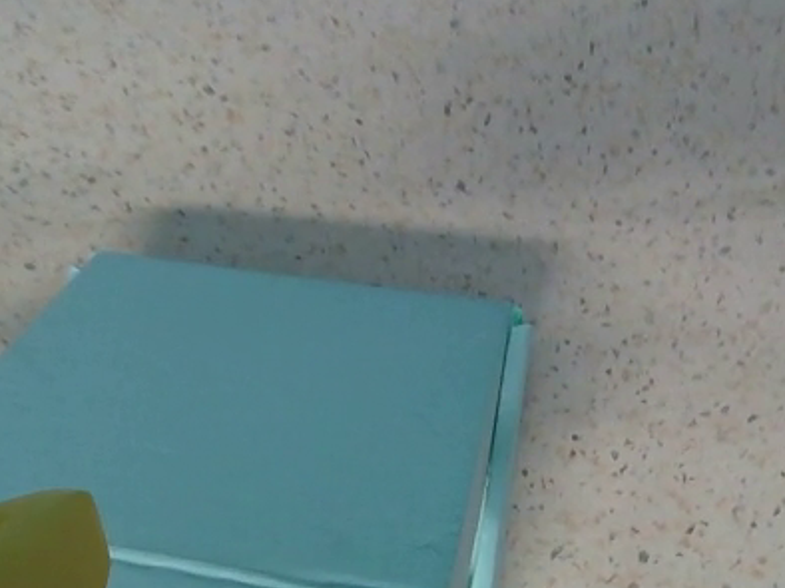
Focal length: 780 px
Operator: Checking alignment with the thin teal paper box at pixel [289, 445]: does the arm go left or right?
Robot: To bring the tool in line with the thin teal paper box at pixel [289, 445], nudge it left.
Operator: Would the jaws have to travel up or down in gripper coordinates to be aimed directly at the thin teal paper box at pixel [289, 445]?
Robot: To aim directly at the thin teal paper box at pixel [289, 445], the end effector must shift, in its own frame, down.
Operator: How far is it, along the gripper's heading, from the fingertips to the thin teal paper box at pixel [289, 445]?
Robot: Projected onto the approach axis, the distance from the fingertips to the thin teal paper box at pixel [289, 445] comes to 8.3 cm.
